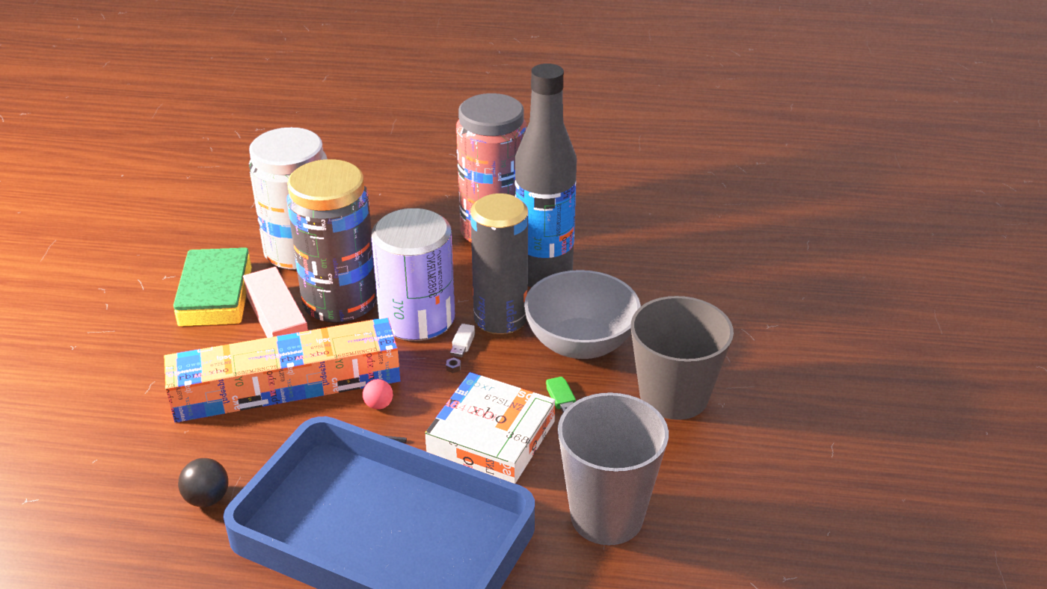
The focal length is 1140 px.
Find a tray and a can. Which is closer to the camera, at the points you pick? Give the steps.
Tray: at (378, 515), depth ≈ 92.6 cm
Can: at (414, 273), depth ≈ 104.8 cm
Compare the depths: 92.6 < 104.8
Closer to the camera: tray
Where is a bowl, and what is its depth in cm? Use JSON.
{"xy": [581, 312], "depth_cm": 112.5}
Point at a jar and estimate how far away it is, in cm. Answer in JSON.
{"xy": [487, 149], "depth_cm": 114.4}
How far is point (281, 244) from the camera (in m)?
1.168
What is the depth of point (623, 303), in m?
1.106
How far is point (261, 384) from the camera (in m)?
1.014
